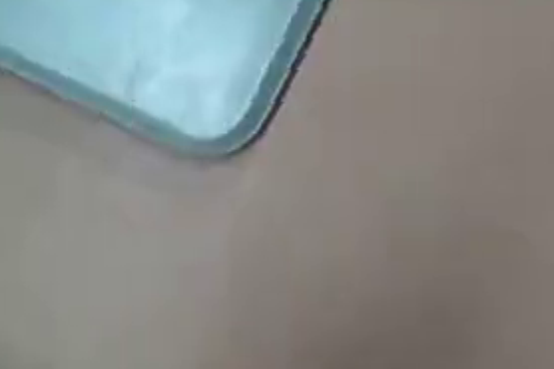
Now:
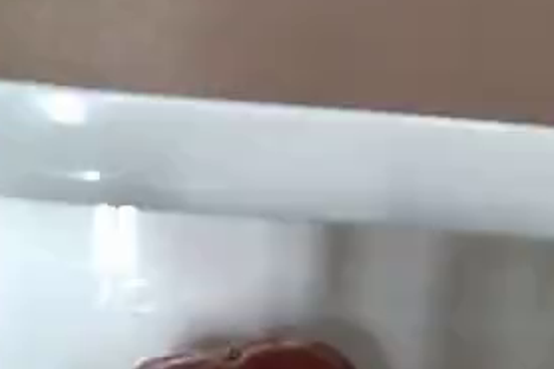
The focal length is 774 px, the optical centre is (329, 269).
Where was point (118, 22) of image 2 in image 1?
out of view
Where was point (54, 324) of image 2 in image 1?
out of view
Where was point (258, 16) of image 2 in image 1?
out of view
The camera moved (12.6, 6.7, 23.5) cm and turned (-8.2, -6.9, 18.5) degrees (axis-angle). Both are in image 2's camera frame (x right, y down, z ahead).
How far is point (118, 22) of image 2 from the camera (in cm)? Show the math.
In image 1: out of view, so can't triangulate
Estimated depth: about 17.9 cm
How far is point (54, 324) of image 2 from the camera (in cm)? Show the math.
In image 1: out of view, so can't triangulate
Estimated depth: about 18.9 cm
